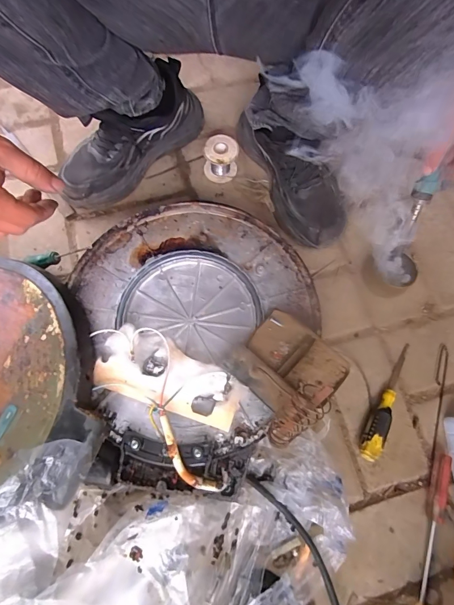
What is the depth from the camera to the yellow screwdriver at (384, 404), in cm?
46.5
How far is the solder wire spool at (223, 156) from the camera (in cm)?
56.4
